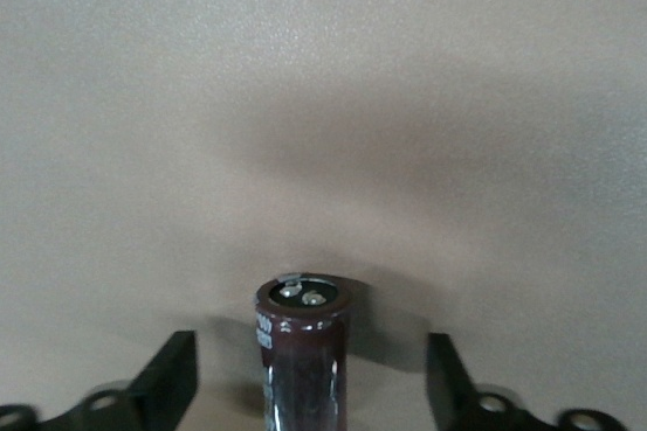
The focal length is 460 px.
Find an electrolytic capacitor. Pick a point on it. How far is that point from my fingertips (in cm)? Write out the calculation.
Where the fingertips would meet: at (311, 363), depth ~ 16.4 cm
Electrolytic capacitor: at (303, 373), depth ~ 12.8 cm
Forward = object depth - fingertip depth = 12.8 - 16.4 = -3.6 cm
Right of the fingertips ~ 0.0 cm
Down from the fingertips ~ -1.1 cm
Distance = sqrt(forward**2 + right**2 + down**2) = sqrt((-3.6)**2 + 0.0**2 + (-1.1)**2) = 3.8 cm
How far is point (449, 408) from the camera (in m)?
0.120
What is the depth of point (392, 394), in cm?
16.0
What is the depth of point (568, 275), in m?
0.143
